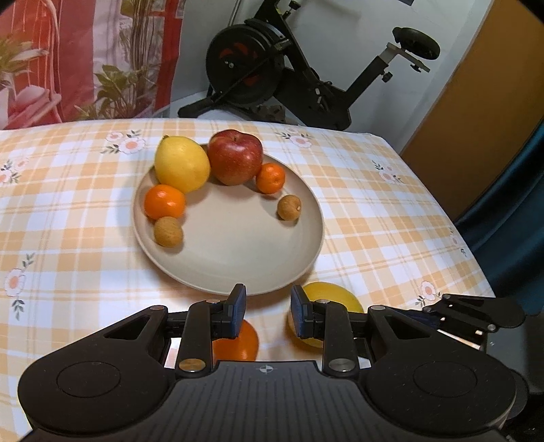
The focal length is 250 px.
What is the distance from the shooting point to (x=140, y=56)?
0.582 meters

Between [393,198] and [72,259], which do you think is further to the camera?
[393,198]

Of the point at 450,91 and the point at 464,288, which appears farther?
the point at 450,91

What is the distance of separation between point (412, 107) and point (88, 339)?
144.1 cm

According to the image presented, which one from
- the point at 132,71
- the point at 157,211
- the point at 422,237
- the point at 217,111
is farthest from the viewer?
the point at 217,111

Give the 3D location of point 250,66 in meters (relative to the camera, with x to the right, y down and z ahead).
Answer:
(-0.079, -0.801, 1.060)

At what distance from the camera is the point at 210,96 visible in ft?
4.293

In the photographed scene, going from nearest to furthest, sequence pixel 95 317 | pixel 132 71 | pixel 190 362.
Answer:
pixel 190 362, pixel 95 317, pixel 132 71

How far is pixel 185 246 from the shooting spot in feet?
0.753

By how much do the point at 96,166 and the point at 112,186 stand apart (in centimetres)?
4.8

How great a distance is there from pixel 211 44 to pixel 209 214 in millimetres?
1299

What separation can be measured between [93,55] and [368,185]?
2.364 ft

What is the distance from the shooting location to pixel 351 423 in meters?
0.039

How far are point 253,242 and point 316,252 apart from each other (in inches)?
2.46

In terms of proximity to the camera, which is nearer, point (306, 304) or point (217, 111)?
point (306, 304)

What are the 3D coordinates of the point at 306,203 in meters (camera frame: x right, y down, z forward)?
(0.046, -0.031, 0.288)

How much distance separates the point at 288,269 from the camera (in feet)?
0.768

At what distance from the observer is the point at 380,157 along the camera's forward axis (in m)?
0.465

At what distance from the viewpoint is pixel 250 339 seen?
17.1 cm

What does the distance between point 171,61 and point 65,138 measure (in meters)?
0.658

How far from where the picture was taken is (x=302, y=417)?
0.042 meters

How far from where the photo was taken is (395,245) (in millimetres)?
316

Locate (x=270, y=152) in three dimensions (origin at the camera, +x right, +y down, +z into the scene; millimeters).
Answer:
(6, -116, 365)
